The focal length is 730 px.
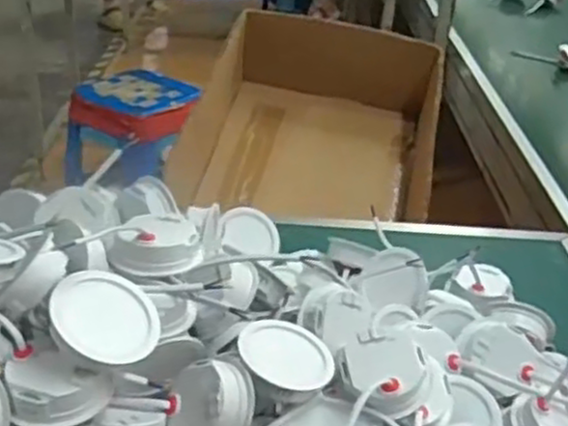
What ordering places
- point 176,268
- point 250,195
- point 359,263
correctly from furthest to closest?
point 250,195
point 359,263
point 176,268

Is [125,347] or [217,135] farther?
[217,135]

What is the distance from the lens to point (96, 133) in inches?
75.71

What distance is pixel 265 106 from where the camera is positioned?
1.346m

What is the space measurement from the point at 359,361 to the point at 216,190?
2.165 ft

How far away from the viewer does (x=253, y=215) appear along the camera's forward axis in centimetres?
80.7

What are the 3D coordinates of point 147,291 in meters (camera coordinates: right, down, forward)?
(-0.094, 0.054, 0.505)

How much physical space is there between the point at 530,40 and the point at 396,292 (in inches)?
60.12

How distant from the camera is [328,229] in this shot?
2.962 ft

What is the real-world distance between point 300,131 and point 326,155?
0.071 meters

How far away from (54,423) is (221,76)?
85.3cm

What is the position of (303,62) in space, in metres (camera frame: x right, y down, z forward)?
(0.037, -0.279, 1.364)

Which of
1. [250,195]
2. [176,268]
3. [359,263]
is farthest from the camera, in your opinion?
[250,195]

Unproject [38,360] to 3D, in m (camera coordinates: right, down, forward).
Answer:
(-0.156, 0.094, 0.464)

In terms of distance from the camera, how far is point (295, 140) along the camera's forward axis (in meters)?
1.305

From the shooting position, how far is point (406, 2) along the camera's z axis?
2.229 m

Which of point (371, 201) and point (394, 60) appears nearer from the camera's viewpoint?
point (371, 201)

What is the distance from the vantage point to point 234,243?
31.03 inches

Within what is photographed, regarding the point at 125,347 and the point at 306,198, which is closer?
the point at 125,347

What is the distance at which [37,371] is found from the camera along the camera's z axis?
45.8 centimetres

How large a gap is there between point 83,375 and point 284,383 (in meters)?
0.138

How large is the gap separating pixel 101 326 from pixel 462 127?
122.5 centimetres

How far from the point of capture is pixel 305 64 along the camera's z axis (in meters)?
1.366
